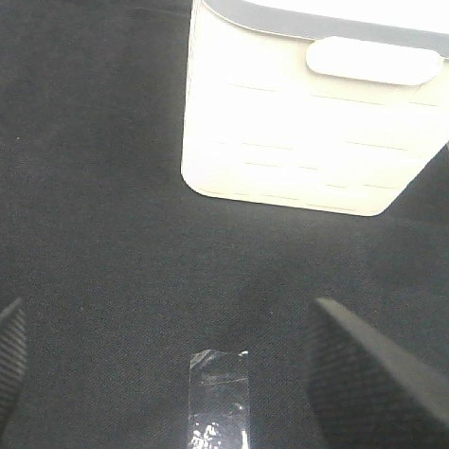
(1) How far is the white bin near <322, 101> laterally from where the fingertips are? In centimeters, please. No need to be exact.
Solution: 12 cm to the right
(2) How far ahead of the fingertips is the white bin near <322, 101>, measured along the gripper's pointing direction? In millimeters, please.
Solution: 258 mm
